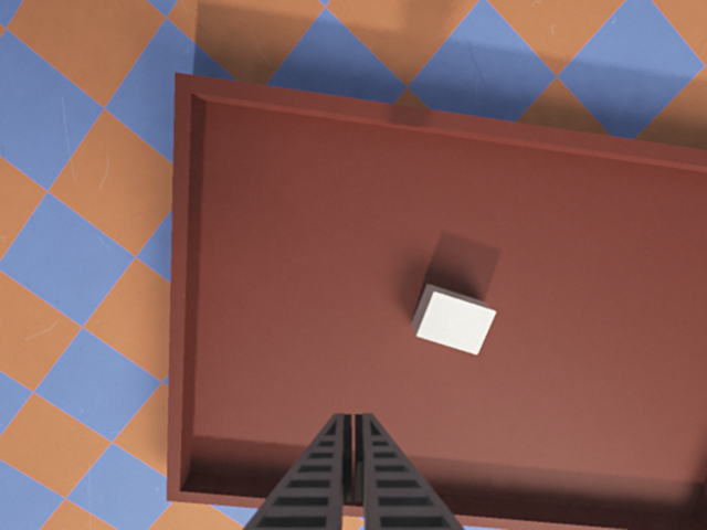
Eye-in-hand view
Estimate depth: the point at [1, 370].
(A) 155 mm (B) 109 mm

(A) 155 mm

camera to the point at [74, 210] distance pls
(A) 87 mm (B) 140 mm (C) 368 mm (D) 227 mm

(B) 140 mm

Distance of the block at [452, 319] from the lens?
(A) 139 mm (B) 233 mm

(A) 139 mm

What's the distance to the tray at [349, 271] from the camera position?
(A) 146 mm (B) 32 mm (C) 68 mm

(A) 146 mm

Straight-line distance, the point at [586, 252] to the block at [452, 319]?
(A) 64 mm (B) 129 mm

(A) 64 mm

